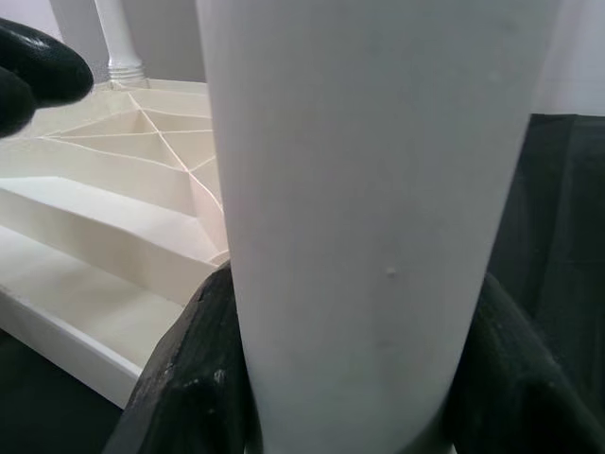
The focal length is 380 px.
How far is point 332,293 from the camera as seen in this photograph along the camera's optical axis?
2.04 inches

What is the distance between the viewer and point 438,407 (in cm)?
6.1

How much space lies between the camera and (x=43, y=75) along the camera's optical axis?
0.384 feet

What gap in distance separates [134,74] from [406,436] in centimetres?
47.9

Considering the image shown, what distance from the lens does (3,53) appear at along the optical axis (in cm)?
11.2

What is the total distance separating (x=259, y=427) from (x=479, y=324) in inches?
1.62

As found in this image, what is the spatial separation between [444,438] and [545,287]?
0.205 m

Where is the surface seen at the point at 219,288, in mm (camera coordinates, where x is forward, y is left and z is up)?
(69, 15, -12)

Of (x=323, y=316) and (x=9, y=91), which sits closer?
(x=323, y=316)

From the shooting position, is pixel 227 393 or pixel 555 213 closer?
pixel 227 393

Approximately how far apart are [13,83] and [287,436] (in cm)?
11.0

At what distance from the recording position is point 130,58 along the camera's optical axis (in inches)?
16.89

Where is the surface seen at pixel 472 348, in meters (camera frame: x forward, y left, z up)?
(0.060, -0.027, -0.020)

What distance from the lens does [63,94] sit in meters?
0.122

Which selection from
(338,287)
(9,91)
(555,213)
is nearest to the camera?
(338,287)

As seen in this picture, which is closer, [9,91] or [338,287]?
[338,287]

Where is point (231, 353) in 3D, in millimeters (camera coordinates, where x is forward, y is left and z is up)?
(59, 11, -20)

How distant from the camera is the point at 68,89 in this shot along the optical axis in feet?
0.401

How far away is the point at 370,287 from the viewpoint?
5.1 centimetres

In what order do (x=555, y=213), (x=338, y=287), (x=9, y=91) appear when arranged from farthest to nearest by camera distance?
(x=555, y=213) > (x=9, y=91) > (x=338, y=287)

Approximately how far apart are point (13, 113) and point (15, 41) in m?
0.030

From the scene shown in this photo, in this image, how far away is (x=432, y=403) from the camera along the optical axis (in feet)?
0.197
